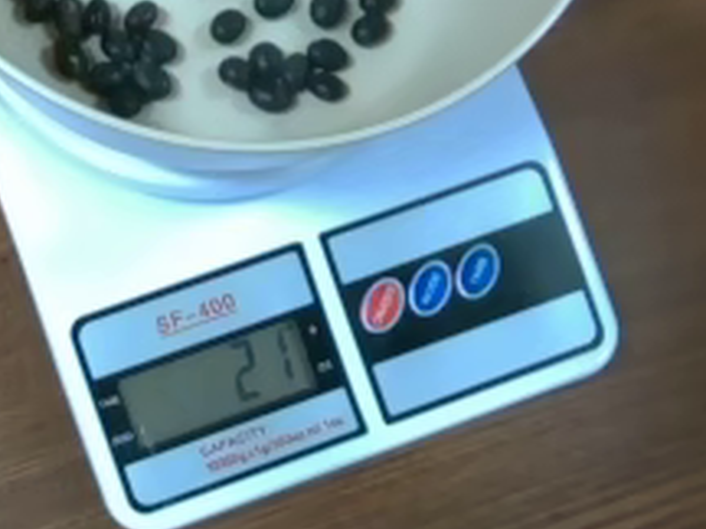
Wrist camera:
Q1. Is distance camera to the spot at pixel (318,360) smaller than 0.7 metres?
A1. Yep.

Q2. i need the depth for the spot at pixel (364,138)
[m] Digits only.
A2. 0.222

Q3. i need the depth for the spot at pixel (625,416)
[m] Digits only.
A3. 0.334

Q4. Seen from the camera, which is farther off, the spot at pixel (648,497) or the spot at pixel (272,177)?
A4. spot at pixel (648,497)

